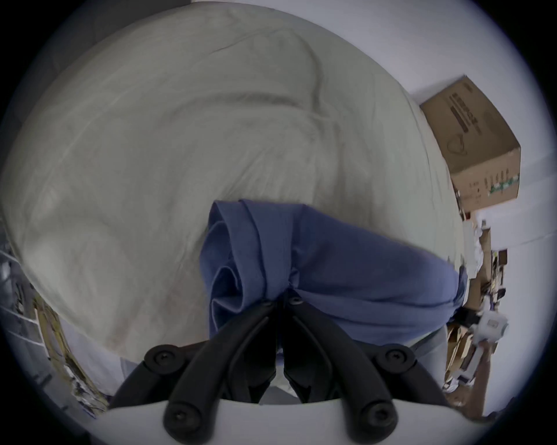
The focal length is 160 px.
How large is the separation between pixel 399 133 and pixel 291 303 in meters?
0.347

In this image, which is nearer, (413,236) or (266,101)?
(266,101)

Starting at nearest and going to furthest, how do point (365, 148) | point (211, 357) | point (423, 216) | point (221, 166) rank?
point (211, 357)
point (221, 166)
point (365, 148)
point (423, 216)

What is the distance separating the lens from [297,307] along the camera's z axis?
79 mm

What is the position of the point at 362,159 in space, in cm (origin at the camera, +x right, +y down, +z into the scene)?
(9.1, -6.9, 15.6)

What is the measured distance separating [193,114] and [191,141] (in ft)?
0.098

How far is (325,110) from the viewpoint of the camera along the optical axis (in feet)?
0.506

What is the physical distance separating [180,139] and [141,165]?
1.42 inches

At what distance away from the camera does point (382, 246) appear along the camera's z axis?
132 millimetres

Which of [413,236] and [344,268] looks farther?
[413,236]

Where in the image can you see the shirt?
(423,284)

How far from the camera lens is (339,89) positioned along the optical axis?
0.178 meters

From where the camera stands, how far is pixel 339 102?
16.8cm

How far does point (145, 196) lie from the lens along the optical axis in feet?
0.285

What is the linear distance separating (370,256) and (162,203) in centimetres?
16.6

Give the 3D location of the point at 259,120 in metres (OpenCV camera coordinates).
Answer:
(-0.017, -0.090, 0.127)

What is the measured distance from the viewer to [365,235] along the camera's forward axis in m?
0.129

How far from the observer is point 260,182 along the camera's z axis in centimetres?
11.9
